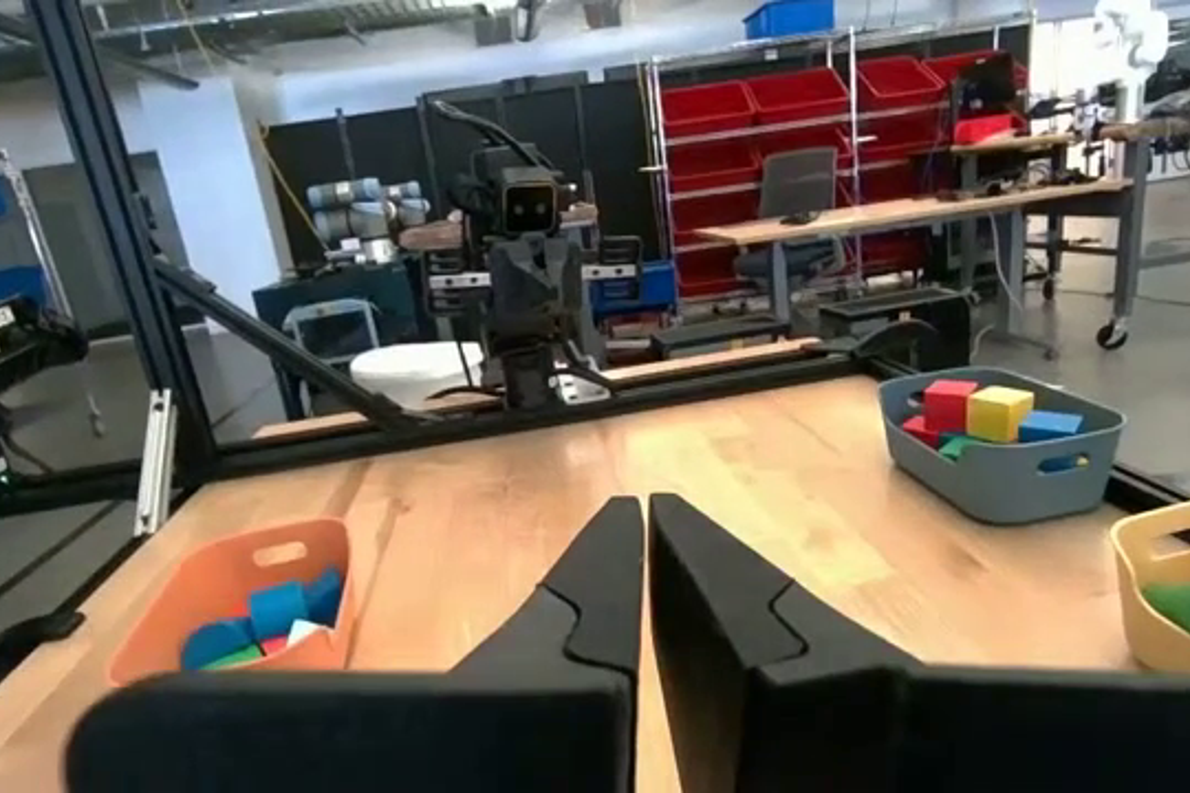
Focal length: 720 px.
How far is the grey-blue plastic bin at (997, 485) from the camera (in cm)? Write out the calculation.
Actual size ≈ 15.2 cm
Opposite edges: (882, 410), (1105, 480)
Apparent size = √((1105 - 882)² + (480 - 410)²) = 234 px
Depth = focal length × actual size / apparent size = 720 × 15.2 / 234 = 46.8 cm
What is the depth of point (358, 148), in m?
3.60
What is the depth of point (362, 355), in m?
2.42
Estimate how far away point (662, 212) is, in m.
3.89
